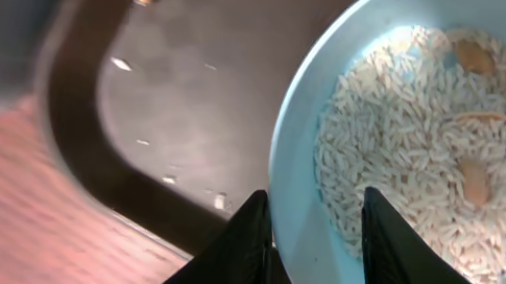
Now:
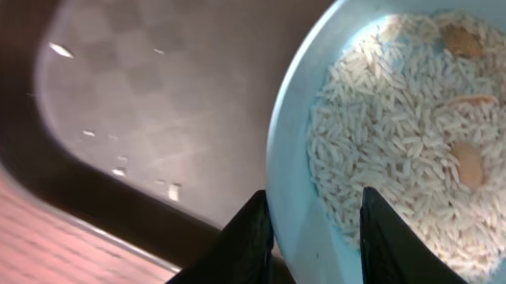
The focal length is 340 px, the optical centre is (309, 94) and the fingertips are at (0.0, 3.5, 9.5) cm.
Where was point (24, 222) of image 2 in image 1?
[83, 223]
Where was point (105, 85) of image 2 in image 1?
[160, 97]
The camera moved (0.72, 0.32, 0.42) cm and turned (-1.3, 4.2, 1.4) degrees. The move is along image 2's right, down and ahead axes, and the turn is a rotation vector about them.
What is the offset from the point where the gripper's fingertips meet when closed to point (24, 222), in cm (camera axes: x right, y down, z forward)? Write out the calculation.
Match in image 1: (83, 223)
Lens distortion: small
Corrected for the turn = (83, 223) rotated by (1.3, -4.2, -1.4) degrees = (51, 227)
Parallax in x = 51 − 24 = 27 px
Pixels from centre = 51 − 309 = -258 px
Depth = (focal length × move right − pixels from centre × move ahead) ÷ parallax = (340 × 0.72 − (-258) × 0.42) ÷ 27 = (244.8 − (-108.36)) ÷ 27 = 353.16 ÷ 27 = 13.1 cm
Right of the camera ≈ -11.2 cm
Down from the camera ≈ 5.0 cm
Offset = (right, down, depth) − fingertips = (-11.2, 5.0, 13.1) − (0.0, 3.5, 9.5) = (-11.2, 1.5, 3.6) cm
Between the fingers? no
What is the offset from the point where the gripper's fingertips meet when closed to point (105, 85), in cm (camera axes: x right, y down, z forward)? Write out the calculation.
Match in image 1: (160, 97)
Lens distortion: small
Corrected for the turn = (160, 97) rotated by (1.3, -4.2, -1.4) degrees = (129, 93)
Parallax in x = 129 − 105 = 24 px
Pixels from centre = 129 − 309 = -180 px
Depth = (focal length × move right − pixels from centre × move ahead) ÷ parallax = (340 × 0.72 − (-180) × 0.42) ÷ 24 = (244.8 − (-75.6)) ÷ 24 = 320.4 ÷ 24 = 13.3 cm
Right of the camera = (x − centre x) × depth ÷ focal length = (105 − 309) × 13.3 ÷ 340 = -8.0 cm
Down from the camera = (y − centre y) × depth ÷ focal length = (85 − 94) × 13.3 ÷ 340 = -0.4 cm
Offset = (right, down, depth) − fingertips = (-8.0, -0.4, 13.3) − (0.0, 3.5, 9.5) = (-8.0, -3.9, 3.8) cm
Between the fingers? no
